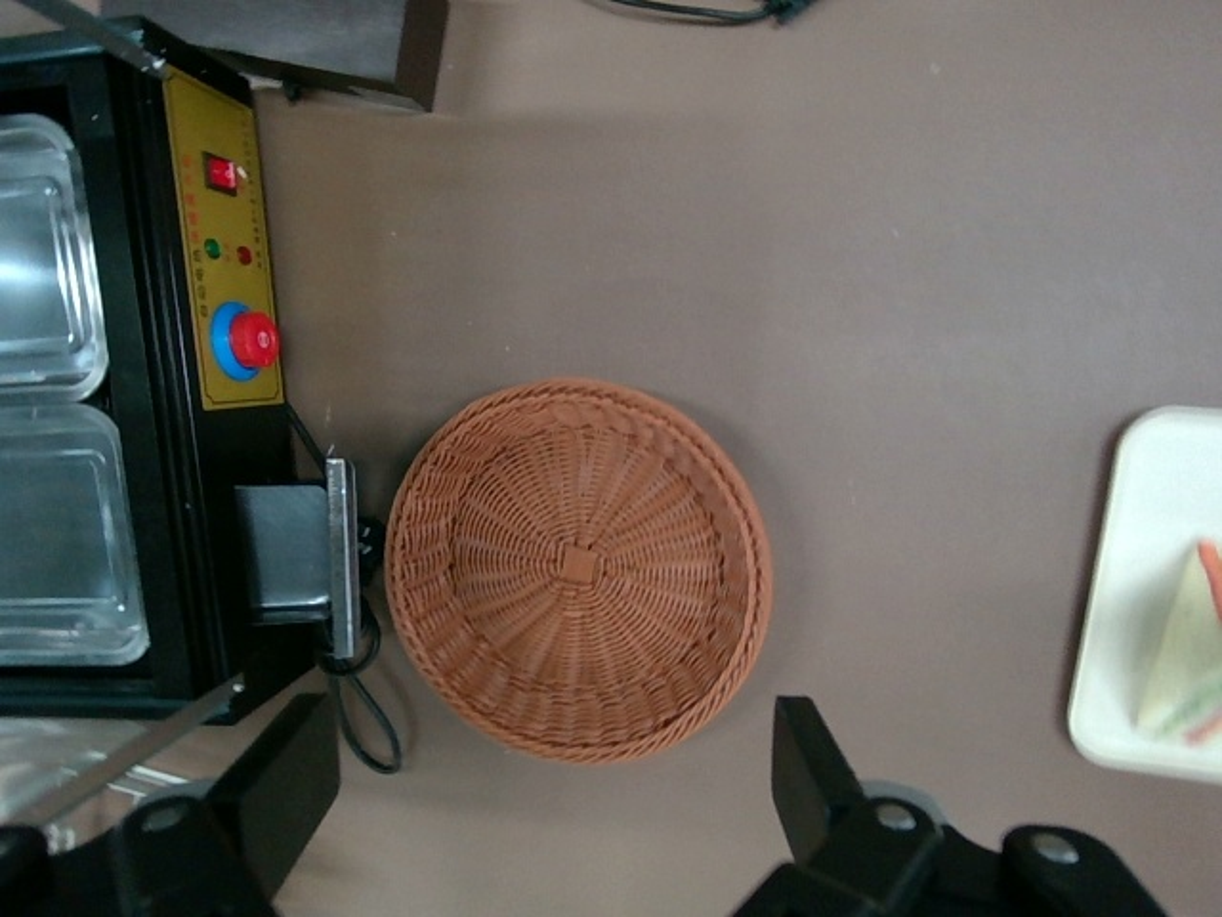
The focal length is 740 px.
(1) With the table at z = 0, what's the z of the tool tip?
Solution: ~42.2 cm
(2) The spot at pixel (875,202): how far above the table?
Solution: ~0.0 cm
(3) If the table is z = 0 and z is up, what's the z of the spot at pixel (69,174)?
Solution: ~11.8 cm
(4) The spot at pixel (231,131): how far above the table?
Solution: ~4.7 cm
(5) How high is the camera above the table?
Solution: ~57.3 cm
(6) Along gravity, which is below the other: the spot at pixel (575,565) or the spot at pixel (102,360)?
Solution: the spot at pixel (575,565)
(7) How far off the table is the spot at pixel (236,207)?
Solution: ~5.4 cm
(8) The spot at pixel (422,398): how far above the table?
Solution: ~0.0 cm
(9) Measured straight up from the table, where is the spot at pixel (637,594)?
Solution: ~1.7 cm
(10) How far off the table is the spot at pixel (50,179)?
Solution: ~11.6 cm
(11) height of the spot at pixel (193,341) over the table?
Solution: ~11.4 cm
